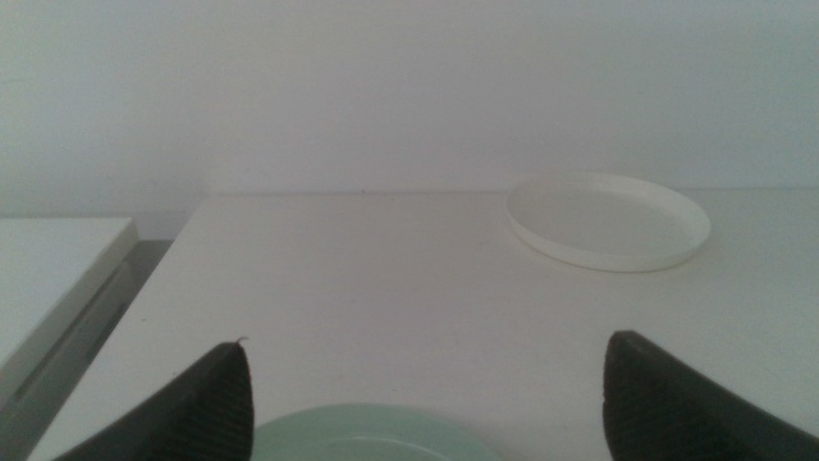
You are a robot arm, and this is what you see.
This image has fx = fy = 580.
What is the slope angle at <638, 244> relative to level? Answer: 1 degree
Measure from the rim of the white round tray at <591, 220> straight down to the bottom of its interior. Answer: 1.7 centimetres
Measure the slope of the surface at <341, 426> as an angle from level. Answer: 19 degrees
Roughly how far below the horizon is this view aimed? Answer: 27 degrees
